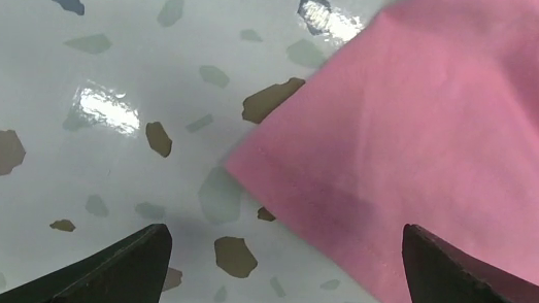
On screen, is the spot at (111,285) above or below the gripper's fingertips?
below
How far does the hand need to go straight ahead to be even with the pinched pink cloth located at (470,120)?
4.5 cm
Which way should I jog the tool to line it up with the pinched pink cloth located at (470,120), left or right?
right
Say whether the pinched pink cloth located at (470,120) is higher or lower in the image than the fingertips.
higher
